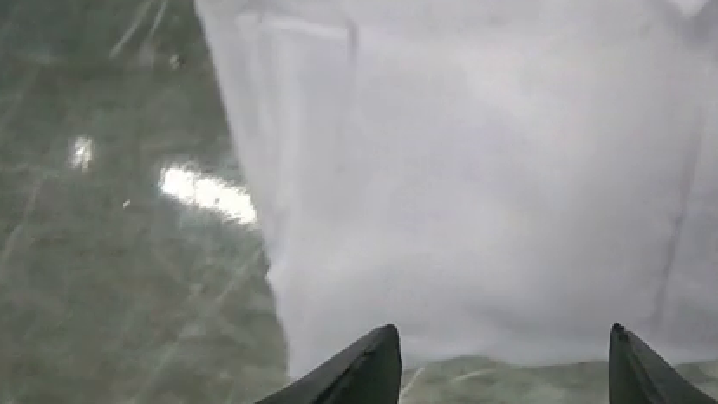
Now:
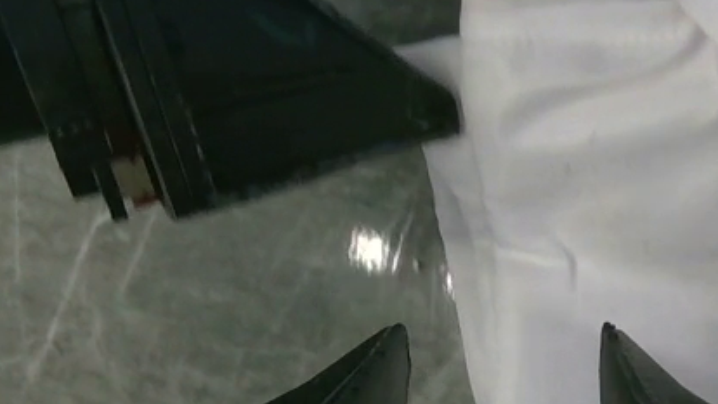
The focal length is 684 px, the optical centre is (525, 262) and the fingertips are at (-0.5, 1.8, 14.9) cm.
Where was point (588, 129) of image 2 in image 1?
out of view
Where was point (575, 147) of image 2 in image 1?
out of view
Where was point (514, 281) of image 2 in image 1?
[295, 44]
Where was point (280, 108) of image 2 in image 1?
out of view
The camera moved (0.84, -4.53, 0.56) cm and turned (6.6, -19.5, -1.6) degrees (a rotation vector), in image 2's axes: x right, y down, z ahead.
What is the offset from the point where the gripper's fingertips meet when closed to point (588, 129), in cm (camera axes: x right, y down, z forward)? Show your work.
Same point in image 1: out of view, so can't triangulate
Depth by eye ≈ 18.9 cm
Right of the camera = (x − centre x) × depth ÷ focal length = (588 − 525) × 18.9 ÷ 684 = 1.7 cm
Down from the camera = (y − centre y) × depth ÷ focal length = (129 − 262) × 18.9 ÷ 684 = -3.7 cm
From the fingertips = (right, down, depth) − fingertips = (1.7, -3.7, 18.9) − (-0.5, 1.8, 14.9) = (2.2, -5.5, 4.0) cm
Between the fingers? no
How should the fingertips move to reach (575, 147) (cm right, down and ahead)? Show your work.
Same point in image 1: out of view, so can't triangulate
Depth by eye ≈ 19.0 cm
Right of the camera = (x − centre x) × depth ÷ focal length = (575 − 525) × 19.0 ÷ 684 = 1.4 cm
Down from the camera = (y − centre y) × depth ÷ focal length = (147 − 262) × 19.0 ÷ 684 = -3.2 cm
From the fingertips = (right, down, depth) − fingertips = (1.4, -3.2, 19.0) − (-0.5, 1.8, 14.9) = (1.9, -5.0, 4.1) cm
Between the fingers? no
